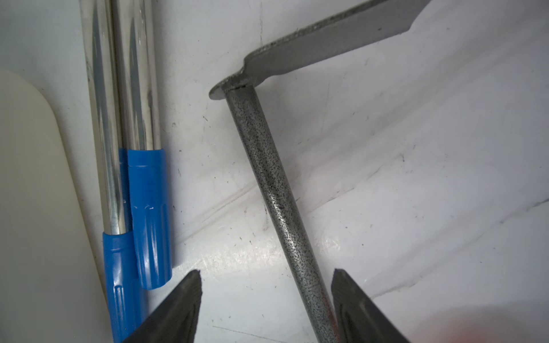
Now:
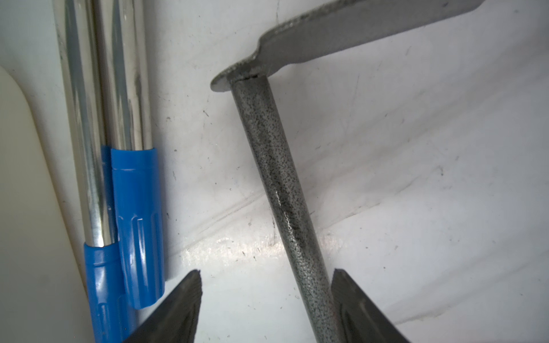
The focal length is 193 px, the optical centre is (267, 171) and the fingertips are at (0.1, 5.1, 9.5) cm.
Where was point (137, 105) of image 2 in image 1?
[149, 114]
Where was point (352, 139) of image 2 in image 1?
[327, 134]
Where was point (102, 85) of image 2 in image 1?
[120, 98]
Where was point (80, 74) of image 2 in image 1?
[103, 91]
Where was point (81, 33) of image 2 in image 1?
[104, 58]
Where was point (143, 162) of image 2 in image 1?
[154, 160]
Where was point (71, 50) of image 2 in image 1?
[96, 72]
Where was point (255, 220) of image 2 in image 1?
[249, 208]
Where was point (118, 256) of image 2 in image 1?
[132, 243]
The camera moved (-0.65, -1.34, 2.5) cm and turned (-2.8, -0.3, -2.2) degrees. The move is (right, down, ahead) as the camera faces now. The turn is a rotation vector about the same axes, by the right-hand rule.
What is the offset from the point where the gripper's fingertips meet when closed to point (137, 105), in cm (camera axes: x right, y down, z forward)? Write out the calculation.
Same point in image 1: (149, 114)
Lens distortion: small
Without the rotation = (149, 114) rotated by (2.8, 0.3, 2.2) degrees = (151, 99)
Disparity in x = 151 − 137 = 14 px
Pixels from centre = 151 − 267 = -116 px
Depth = (focal length × move right − pixels from centre × move ahead) / disparity = (193 × (-0.65) − (-116) × 2.5) / 14 = (-125.45 − (-290)) / 14 = 164.55 / 14 = 11.8 cm
Right of the camera ≈ -8.0 cm
Down from the camera ≈ -3.8 cm
From the fingertips = (right, down, depth) − fingertips = (-8.0, -3.8, 11.8) − (0.1, 5.1, 9.5) = (-8.1, -8.9, 2.3) cm
If I closed now, would that point be between the fingertips? no
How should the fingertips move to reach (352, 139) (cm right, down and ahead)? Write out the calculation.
Same point in image 1: (327, 134)
Lens distortion: small
Without the rotation = (327, 134) rotated by (2.8, 0.3, 2.2) degrees = (330, 126)
Disparity in x = 330 − 352 = -22 px
Pixels from centre = 330 − 267 = 63 px
Depth = (focal length × move right − pixels from centre × move ahead) / disparity = (193 × (-0.65) − 63 × 2.5) / (-22) = (-125.45 − 157.5) / (-22) = -282.95 / (-22) = 12.9 cm
Right of the camera = (x − centre x) × depth / focal length = (352 − 267) × 12.9 / 193 = 5.7 cm
Down from the camera = (y − centre y) × depth / focal length = (139 − 171) × 12.9 / 193 = -2.1 cm
From the fingertips = (right, down, depth) − fingertips = (5.7, -2.1, 12.9) − (0.1, 5.1, 9.5) = (5.6, -7.2, 3.4) cm
If I closed now, would that point be between the fingertips? no
